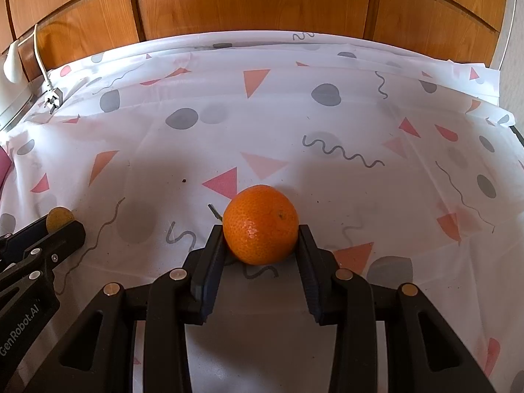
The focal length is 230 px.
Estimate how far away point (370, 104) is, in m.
0.201
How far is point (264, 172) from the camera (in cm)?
15.3
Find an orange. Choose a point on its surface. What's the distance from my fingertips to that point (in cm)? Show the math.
Where the fingertips would meet: pixel (261, 233), depth ≈ 12.9 cm
Orange: pixel (259, 220), depth ≈ 9.9 cm
Ahead = object depth − fingertip depth = 9.9 − 12.9 = -3.0 cm
Right of the fingertips ≈ -0.1 cm
Down from the fingertips ≈ -1.4 cm
Distance = √(ahead² + right² + down²) = √((-3.0)² + (-0.1)² + (-1.4)²) = 3.3 cm
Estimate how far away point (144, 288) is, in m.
0.072
